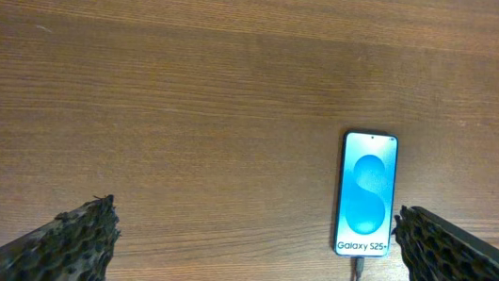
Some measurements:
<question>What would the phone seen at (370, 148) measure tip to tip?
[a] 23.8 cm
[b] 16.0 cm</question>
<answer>[b]</answer>
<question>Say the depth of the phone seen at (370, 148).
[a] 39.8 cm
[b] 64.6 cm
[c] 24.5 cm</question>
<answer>[a]</answer>
